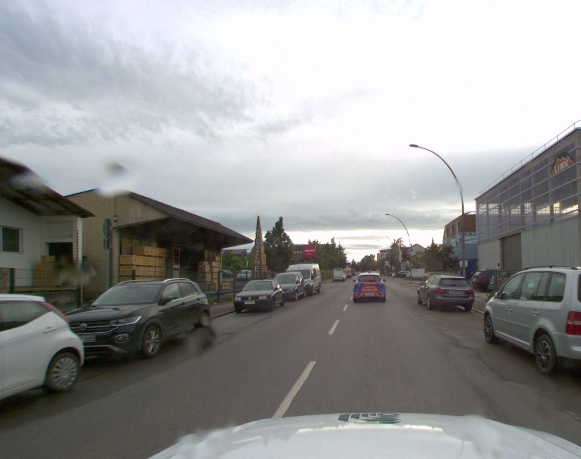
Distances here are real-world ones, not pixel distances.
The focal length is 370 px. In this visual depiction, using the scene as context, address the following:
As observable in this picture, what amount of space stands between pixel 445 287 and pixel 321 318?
16.5 feet

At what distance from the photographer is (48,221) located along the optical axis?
2348 cm

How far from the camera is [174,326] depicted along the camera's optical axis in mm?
8856

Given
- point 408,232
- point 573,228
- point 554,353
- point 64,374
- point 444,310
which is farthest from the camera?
point 408,232

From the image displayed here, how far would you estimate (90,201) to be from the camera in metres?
27.7

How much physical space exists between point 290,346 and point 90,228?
2339 centimetres

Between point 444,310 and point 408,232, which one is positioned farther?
point 408,232

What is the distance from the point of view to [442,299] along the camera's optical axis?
1353cm

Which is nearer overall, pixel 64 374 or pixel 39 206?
pixel 64 374

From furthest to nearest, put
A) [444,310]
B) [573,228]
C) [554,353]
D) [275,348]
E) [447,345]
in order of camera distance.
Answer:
[573,228] > [444,310] > [275,348] > [447,345] > [554,353]

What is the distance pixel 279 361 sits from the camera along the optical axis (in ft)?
21.6

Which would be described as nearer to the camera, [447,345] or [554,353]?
[554,353]

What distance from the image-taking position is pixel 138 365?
7.38 metres

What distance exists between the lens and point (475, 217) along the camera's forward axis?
200ft

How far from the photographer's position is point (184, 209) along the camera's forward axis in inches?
1461

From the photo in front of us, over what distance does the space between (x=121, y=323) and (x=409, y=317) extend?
8.21 metres

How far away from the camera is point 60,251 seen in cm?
2324

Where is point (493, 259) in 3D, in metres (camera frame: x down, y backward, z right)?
(3.72, -44.65, 26.51)

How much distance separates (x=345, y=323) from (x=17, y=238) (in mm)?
18848

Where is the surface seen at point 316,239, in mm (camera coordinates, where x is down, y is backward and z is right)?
(1916, -69229, 5248)

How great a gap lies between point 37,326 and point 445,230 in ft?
251

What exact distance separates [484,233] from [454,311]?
43798 mm

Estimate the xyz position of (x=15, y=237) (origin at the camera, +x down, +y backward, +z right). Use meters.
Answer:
(0.63, -23.35, -14.19)
